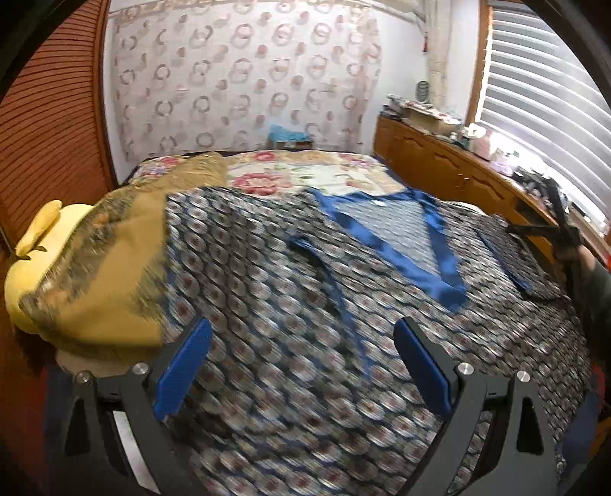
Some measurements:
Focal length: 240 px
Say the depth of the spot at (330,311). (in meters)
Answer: 0.191m
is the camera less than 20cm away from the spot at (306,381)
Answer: Yes
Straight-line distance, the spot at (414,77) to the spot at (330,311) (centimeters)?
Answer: 251.6cm
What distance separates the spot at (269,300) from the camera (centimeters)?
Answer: 19.3cm
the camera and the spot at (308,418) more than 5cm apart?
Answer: Yes
